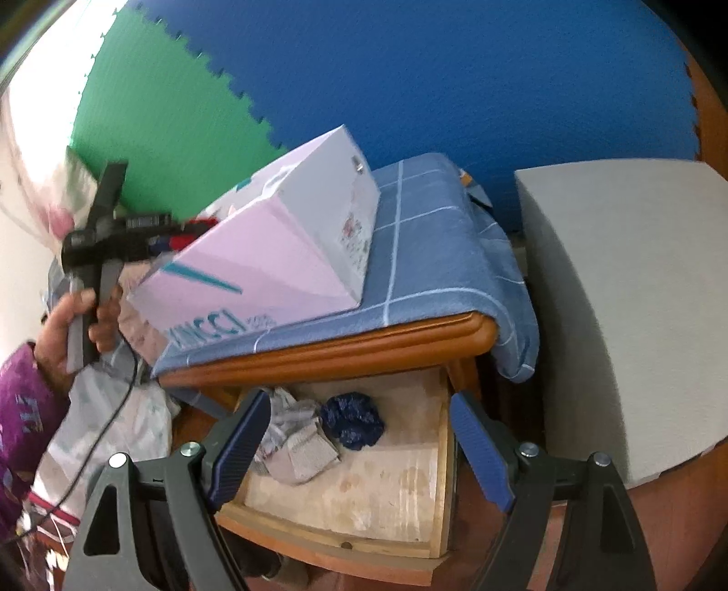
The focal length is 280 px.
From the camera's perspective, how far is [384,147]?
0.462 m

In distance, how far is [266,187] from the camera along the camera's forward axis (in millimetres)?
368

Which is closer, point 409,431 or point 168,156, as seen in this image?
point 409,431

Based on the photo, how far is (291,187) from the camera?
17.4cm

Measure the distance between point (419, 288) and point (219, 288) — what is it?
16.9 centimetres

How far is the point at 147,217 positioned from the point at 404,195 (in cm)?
30.1

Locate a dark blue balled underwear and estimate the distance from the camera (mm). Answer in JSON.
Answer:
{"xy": [351, 421], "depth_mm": 383}

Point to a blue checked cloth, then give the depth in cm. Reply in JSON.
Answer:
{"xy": [432, 255], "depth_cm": 22.5}

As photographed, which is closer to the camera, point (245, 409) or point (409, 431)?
point (245, 409)

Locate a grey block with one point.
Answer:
(628,309)

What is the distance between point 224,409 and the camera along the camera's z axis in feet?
1.549

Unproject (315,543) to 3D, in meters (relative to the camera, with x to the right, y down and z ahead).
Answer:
(-0.048, 0.251, 0.225)

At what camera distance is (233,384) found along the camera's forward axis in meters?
0.279

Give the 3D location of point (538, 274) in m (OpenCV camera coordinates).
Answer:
(0.259, -0.057, 0.340)

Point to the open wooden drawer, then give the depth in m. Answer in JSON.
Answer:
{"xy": [355, 496], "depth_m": 0.327}

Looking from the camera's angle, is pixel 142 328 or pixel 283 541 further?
pixel 142 328

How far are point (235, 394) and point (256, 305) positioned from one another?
31.1 cm

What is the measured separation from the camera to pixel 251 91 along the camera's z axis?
38.9cm

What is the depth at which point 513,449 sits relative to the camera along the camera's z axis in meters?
0.073

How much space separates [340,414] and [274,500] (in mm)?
193

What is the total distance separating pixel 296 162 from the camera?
338 mm
